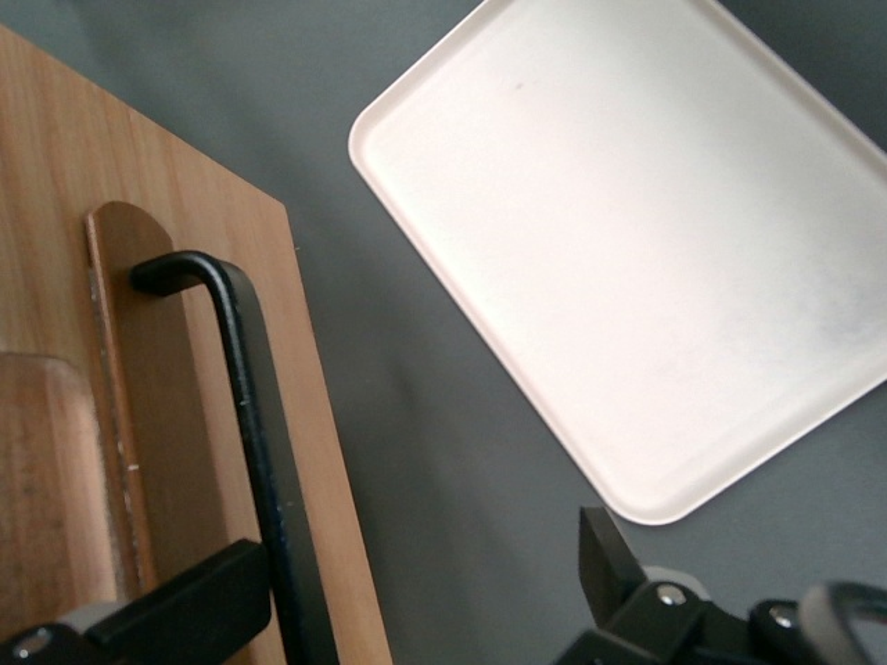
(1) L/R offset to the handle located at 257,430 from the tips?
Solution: Left by 2.1 inches.
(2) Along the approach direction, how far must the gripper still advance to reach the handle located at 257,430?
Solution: Roughly 0.7 inches.
